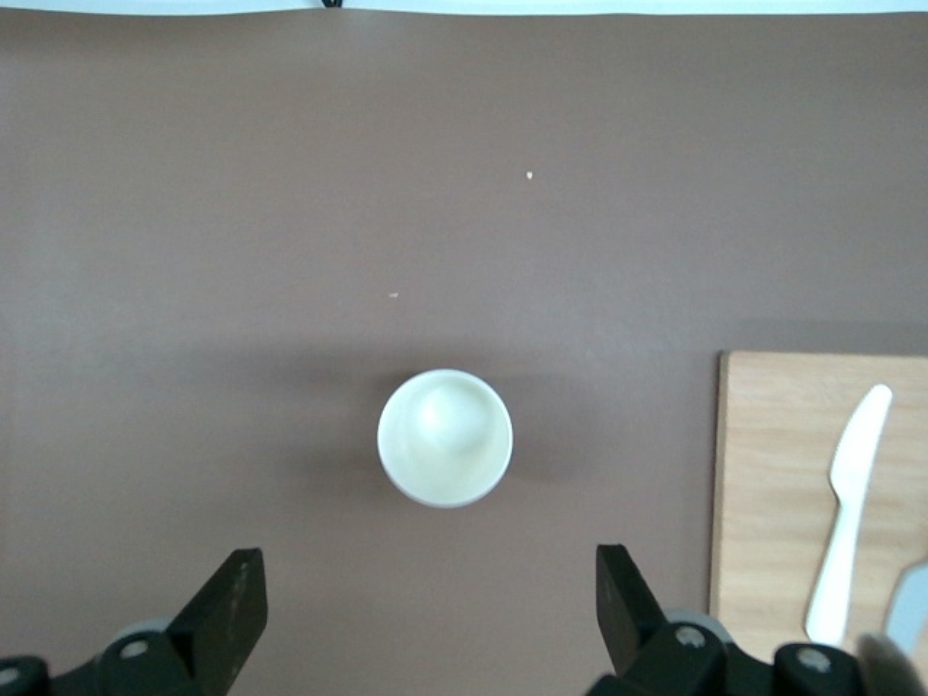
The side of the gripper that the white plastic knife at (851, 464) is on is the right.
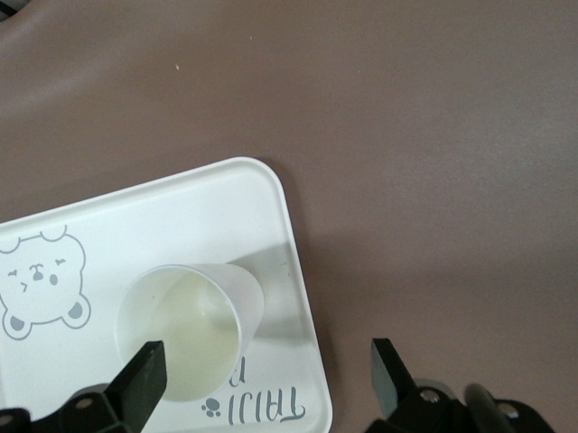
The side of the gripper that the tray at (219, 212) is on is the left.
